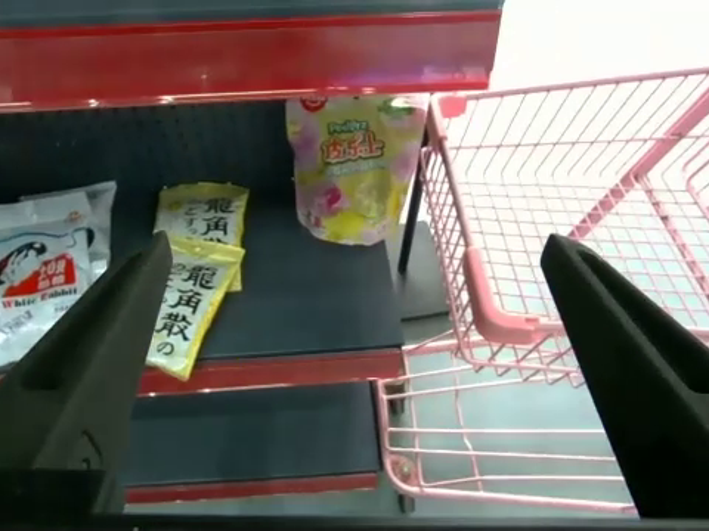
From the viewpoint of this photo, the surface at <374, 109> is 59.8 cm away.
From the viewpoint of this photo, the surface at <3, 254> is 59.4 cm away.
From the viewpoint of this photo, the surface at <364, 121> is 60.4 cm away.
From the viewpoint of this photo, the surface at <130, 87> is 25.5 cm away.
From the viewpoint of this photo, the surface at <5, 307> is 56.9 cm away.
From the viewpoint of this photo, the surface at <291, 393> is 96.4 cm away.
